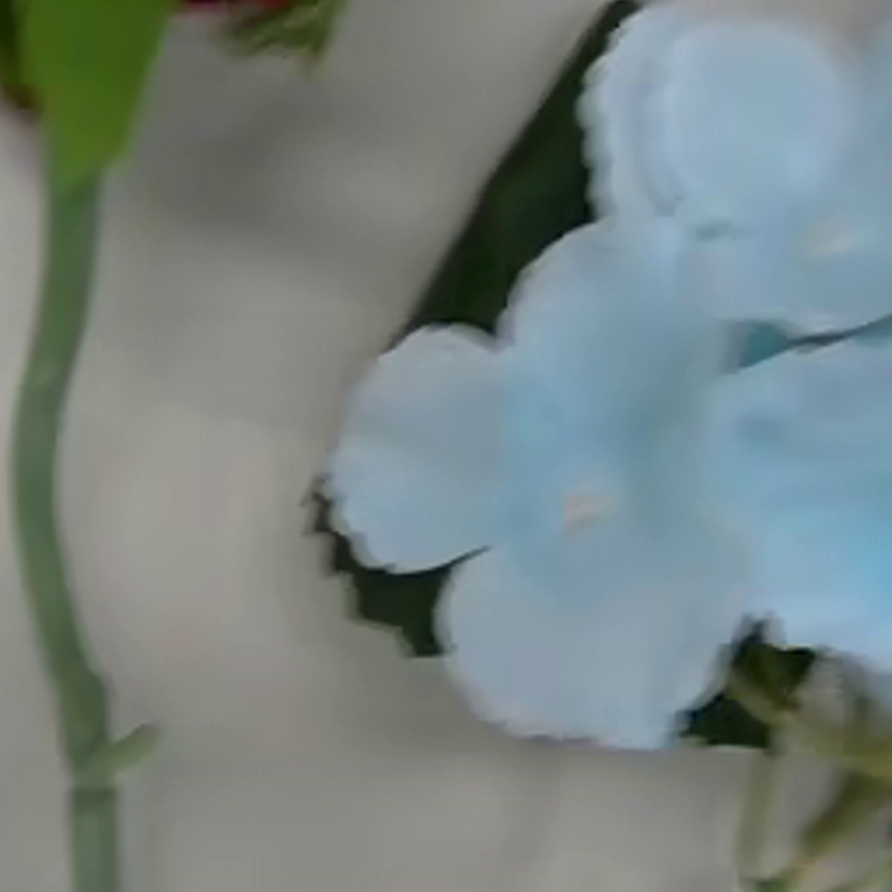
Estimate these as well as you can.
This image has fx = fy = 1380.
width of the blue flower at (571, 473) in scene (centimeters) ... 4
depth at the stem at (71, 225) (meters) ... 0.13
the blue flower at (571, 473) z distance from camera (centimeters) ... 13
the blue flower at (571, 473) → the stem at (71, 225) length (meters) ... 0.05
